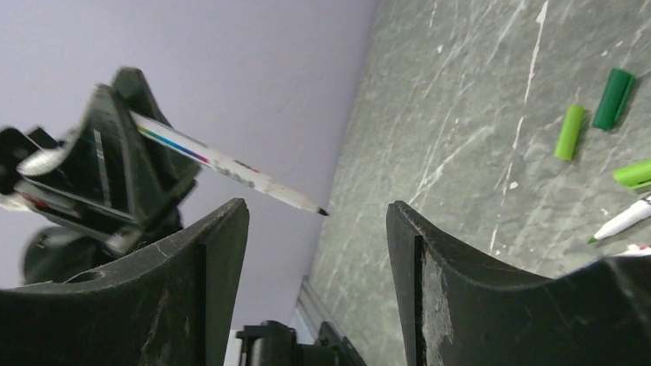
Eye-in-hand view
**Question:** The green pen cap at [621, 81] — left of the gripper or not? Reply YES or NO.
**Answer:** NO

**Question:** From where this photo was taken, how far away is the green pen cap at [621, 81] in centimetres?
**Answer:** 25.4

